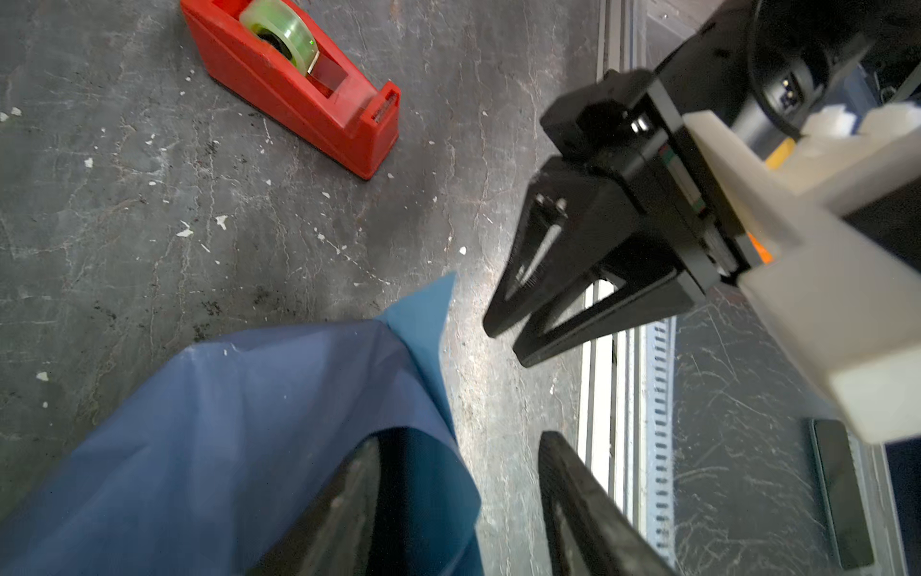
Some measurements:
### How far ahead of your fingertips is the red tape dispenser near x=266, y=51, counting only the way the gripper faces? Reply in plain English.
Ignoring sideways offset, the red tape dispenser near x=266, y=51 is ahead of the fingertips along the gripper's axis by 0.207 metres.

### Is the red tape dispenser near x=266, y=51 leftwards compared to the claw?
yes

